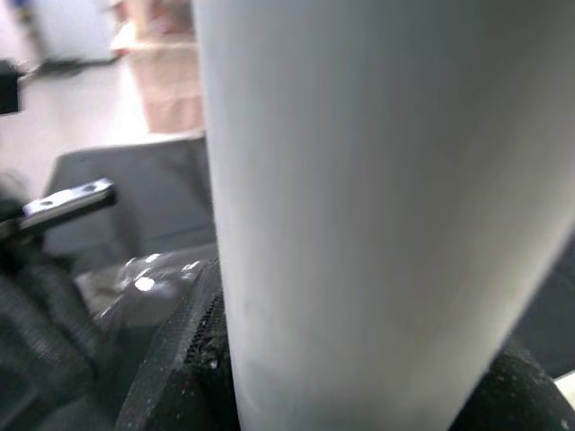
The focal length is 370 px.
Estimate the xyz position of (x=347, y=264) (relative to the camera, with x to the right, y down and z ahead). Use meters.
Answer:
(0.008, 0.007, 0.048)

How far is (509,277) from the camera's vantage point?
0.165ft

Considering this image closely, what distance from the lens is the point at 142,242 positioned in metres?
0.31

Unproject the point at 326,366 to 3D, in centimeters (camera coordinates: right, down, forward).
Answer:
(0.6, 2.4, 5.7)

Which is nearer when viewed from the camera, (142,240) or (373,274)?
(373,274)

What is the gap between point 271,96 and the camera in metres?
0.04

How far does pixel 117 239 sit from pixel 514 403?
0.31 m

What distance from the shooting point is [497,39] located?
0.04 m

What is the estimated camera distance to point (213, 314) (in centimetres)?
6.5

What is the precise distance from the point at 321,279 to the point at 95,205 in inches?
6.77

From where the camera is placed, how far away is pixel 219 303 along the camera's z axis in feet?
0.22

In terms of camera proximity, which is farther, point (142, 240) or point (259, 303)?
point (142, 240)

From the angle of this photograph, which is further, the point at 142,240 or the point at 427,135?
the point at 142,240

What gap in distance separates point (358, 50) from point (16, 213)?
182 millimetres

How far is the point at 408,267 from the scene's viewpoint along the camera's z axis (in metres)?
0.05

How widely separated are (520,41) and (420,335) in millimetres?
40

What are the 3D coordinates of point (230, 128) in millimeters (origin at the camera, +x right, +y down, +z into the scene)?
(-7, -11, 47)

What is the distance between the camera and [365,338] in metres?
0.05

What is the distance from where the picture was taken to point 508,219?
0.145ft
